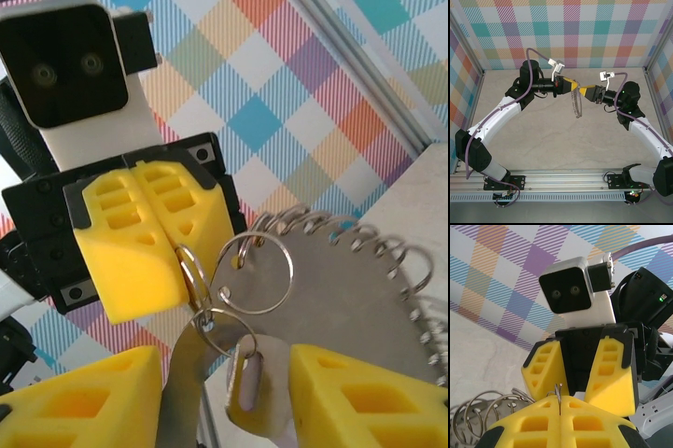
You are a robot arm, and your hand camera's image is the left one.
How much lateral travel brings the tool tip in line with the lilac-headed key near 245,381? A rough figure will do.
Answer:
right by 6 mm
